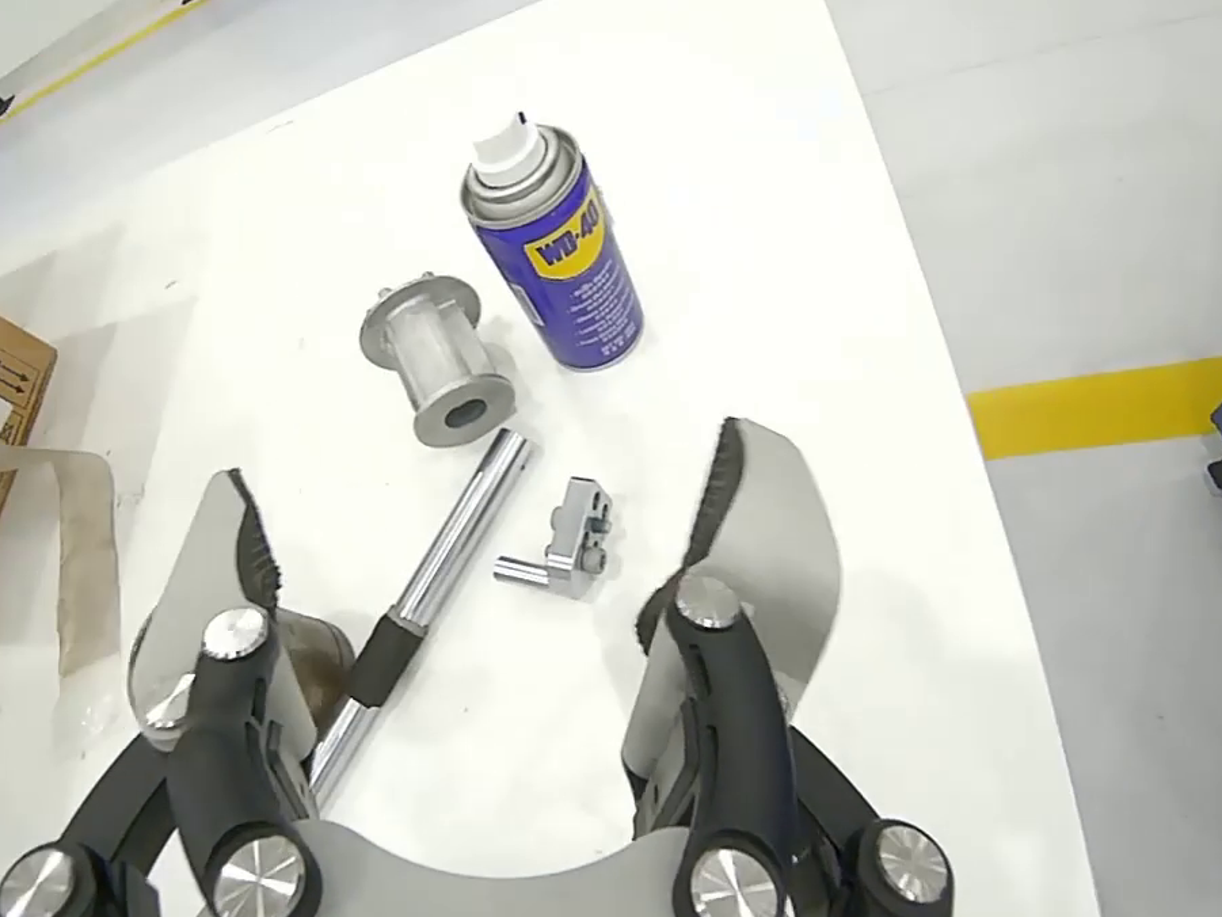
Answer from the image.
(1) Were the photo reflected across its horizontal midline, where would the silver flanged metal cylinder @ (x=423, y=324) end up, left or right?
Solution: Left.
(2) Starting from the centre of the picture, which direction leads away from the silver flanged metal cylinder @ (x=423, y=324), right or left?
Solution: Right.
